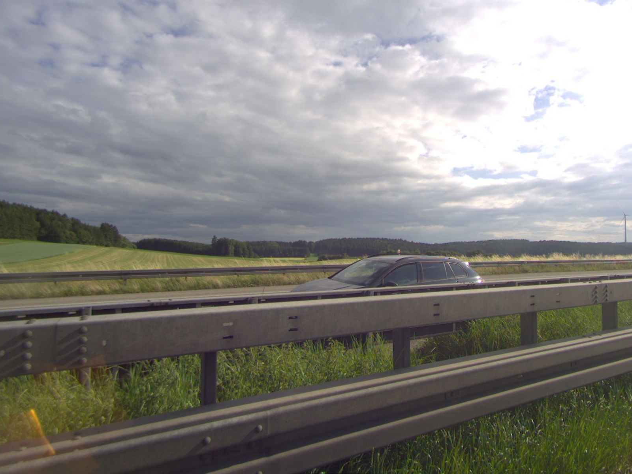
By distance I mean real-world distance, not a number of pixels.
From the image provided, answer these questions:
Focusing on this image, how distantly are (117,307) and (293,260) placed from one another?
28.7ft

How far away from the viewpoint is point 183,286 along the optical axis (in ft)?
47.9

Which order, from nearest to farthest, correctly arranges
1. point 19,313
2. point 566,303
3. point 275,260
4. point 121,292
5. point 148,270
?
point 566,303 → point 19,313 → point 121,292 → point 148,270 → point 275,260

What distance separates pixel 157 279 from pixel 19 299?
402cm

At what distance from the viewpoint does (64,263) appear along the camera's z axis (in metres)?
14.5

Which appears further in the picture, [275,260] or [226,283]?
[275,260]

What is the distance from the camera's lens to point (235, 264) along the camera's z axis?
15.9 m

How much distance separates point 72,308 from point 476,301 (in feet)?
30.9

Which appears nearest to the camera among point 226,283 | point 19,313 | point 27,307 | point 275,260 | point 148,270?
point 19,313

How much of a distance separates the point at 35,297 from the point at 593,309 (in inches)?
546

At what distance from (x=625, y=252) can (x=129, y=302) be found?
36.6 m

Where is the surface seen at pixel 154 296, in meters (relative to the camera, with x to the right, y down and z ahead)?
(-4.59, 1.64, 11.39)

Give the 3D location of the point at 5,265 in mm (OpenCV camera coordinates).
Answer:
(-10035, 886, 13287)

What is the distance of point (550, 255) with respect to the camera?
26.7 metres

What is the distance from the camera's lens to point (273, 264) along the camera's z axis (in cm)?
1657

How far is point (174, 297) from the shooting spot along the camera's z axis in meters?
11.3

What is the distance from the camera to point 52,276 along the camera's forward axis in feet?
43.3

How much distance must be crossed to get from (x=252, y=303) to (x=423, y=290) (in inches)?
238

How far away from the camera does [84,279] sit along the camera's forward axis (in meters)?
13.6

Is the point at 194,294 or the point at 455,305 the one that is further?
the point at 194,294

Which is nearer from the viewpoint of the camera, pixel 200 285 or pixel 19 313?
pixel 19 313

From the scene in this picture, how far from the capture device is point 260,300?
35.9ft

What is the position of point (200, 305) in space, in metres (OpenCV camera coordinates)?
(-2.87, 1.65, 9.86)
